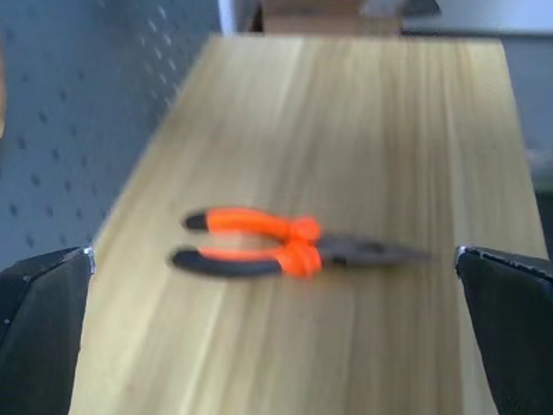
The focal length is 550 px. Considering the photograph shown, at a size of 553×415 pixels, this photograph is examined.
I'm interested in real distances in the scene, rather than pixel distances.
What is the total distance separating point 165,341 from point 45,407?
0.781 ft

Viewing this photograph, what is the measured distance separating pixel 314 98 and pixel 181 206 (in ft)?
0.558

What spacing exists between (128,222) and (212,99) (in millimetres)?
160

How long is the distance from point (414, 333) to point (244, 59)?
32.7 centimetres

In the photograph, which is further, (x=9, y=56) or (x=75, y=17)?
(x=75, y=17)

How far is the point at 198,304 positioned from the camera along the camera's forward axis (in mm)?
327

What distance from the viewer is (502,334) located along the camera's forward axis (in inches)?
3.72

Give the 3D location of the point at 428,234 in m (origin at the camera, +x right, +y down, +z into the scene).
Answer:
(0.098, 0.018, 0.367)

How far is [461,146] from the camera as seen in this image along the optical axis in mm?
432

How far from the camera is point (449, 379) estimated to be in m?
0.292

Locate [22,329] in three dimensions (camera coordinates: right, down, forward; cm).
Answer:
(-3.4, 1.6, 7.0)

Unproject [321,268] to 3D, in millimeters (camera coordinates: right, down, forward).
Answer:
(27, 38, 348)

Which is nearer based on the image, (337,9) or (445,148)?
(445,148)

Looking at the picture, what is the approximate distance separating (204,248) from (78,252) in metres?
0.257

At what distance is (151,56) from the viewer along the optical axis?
1.392 feet

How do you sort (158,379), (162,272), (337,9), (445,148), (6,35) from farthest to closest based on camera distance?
(337,9) → (445,148) → (162,272) → (158,379) → (6,35)

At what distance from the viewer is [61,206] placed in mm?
312

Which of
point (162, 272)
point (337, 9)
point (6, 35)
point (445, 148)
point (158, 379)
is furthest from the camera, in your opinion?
point (337, 9)

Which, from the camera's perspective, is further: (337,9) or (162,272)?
(337,9)

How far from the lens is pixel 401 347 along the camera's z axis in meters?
0.307

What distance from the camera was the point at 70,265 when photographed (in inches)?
3.64

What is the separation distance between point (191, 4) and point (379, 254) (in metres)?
0.300

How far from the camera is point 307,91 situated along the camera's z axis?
0.493 metres
